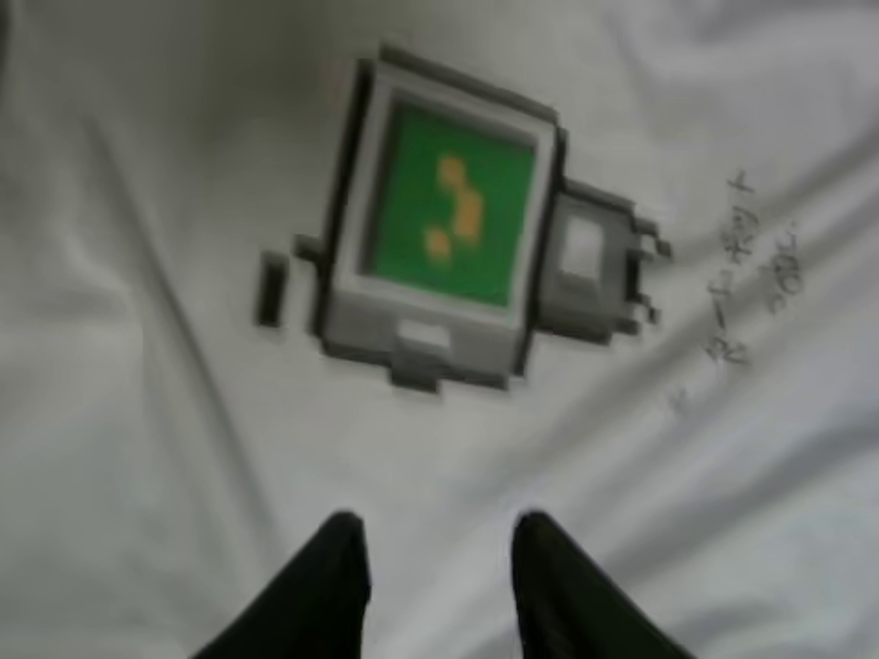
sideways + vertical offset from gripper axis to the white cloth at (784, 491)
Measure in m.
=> Shift 0.162 meters to the right and 0.117 meters down.
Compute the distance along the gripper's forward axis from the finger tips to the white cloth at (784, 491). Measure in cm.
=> The white cloth at (784, 491): 14.4 centimeters.
